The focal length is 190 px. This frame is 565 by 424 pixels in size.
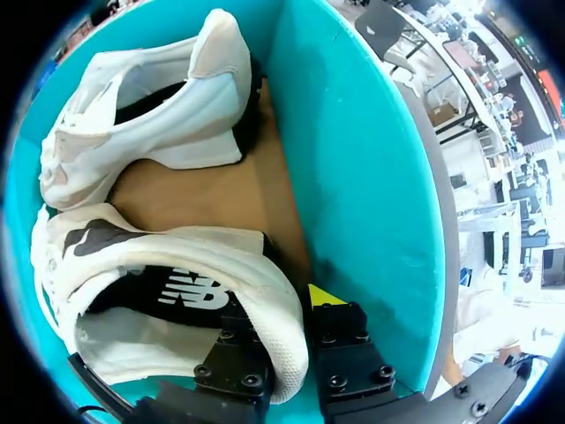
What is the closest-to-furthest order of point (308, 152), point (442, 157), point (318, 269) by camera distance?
point (308, 152) < point (318, 269) < point (442, 157)

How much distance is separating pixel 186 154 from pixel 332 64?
0.13 m

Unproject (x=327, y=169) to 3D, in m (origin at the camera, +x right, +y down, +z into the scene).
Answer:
(0.019, -0.029, 0.106)

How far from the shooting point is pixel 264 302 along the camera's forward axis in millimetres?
65

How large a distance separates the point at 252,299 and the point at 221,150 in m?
0.12

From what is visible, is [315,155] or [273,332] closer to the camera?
[273,332]

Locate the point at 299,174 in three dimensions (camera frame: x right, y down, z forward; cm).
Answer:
(0.4, -3.5, 14.9)

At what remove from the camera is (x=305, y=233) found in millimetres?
168

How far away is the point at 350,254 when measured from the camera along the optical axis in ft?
0.34

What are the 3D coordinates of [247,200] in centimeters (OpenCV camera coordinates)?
(-4.3, -1.6, 16.4)

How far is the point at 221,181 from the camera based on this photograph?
159 millimetres

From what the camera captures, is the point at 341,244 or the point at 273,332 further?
the point at 341,244

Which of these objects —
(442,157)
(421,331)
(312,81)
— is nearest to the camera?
(421,331)

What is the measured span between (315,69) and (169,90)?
5.04 inches

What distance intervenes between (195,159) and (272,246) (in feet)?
0.34

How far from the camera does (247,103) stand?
119mm

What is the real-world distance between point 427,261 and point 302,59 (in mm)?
134

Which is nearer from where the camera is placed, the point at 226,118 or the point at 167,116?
the point at 167,116

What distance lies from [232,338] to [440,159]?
0.39 metres

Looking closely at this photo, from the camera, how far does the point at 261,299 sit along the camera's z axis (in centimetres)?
6.5

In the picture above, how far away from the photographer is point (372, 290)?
87 millimetres

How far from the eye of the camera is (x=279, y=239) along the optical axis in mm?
169

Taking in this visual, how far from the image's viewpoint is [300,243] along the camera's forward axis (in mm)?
174
